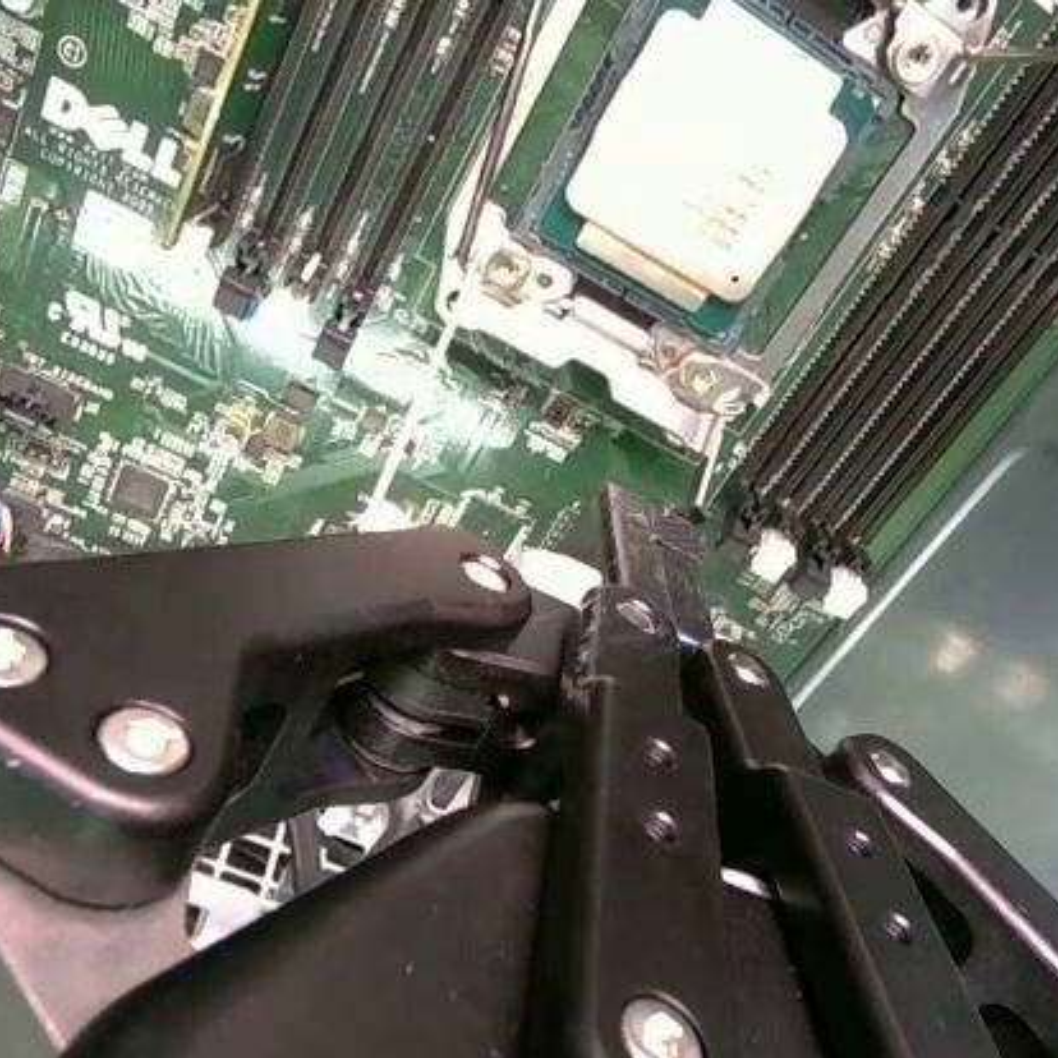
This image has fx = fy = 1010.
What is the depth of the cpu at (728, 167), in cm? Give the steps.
Physical size: about 4.3 cm
Edge pixels: (610, 98), (807, 213)
Size in the image = sqrt((807 - 610)^2 + (213 - 98)^2) = 228 px
Depth = focal length * physical size / size in the image = 1010 * 4.3 / 228 = 19.0 cm
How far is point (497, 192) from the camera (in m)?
0.196
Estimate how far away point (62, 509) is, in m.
0.232
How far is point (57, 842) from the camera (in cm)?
6.5
